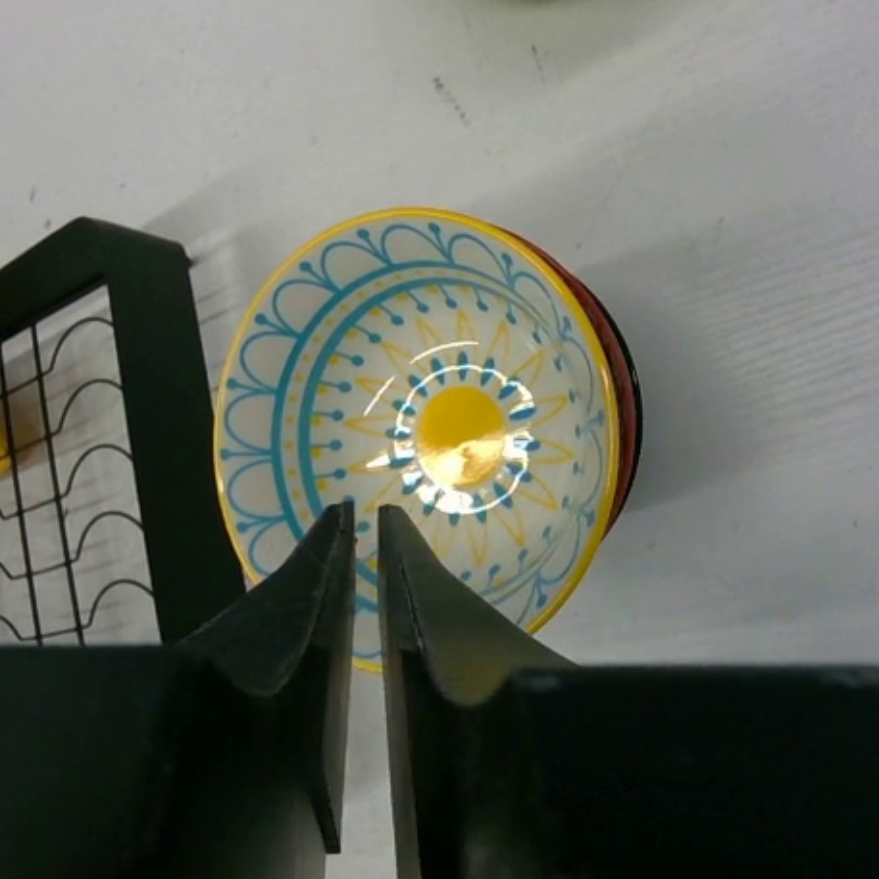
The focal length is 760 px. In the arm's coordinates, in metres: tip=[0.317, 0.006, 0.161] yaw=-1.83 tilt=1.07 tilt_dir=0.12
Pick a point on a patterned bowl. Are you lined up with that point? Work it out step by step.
Patterned bowl: pixel (418, 368)
Spot straight below the gripper: (526, 510)
Offset right in the picture ≈ -0.035 m
Offset up in the picture ≈ 0.043 m
Picture right, in the arm's axes = (cos(yaw), sin(yaw)) = (cos(-1.83), sin(-1.83)) = (-0.256, -0.967)
Picture up, in the arm's axes = (-sin(yaw), cos(yaw)) = (0.967, -0.256)
Move = offset right * picture right + offset up * picture up = -0.035 * (-0.256, -0.967) + 0.043 * (0.967, -0.256) = (0.051, 0.023) m
Goal = tip + move = (0.317, 0.006) + (0.051, 0.023) = (0.368, 0.029) m
Length of the move = sqrt(0.051^2 + 0.023^2) = 0.056 m
Lined up (within 0.02 m)? 0.056 >= 0.02, so no
